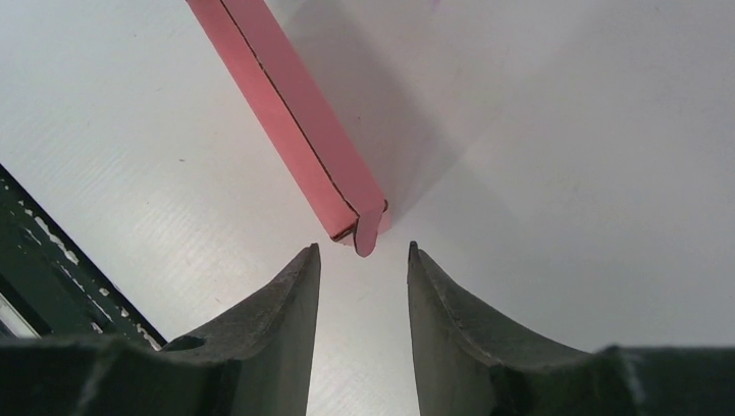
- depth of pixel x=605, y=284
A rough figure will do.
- 25 cm.
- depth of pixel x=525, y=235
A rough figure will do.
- 25 cm.
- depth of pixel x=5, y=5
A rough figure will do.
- 28 cm.
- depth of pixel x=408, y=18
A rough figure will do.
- 26 cm.
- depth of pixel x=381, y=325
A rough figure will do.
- 25 cm.
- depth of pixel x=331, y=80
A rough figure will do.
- 26 cm.
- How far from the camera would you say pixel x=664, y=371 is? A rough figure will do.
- Approximately 3 cm.
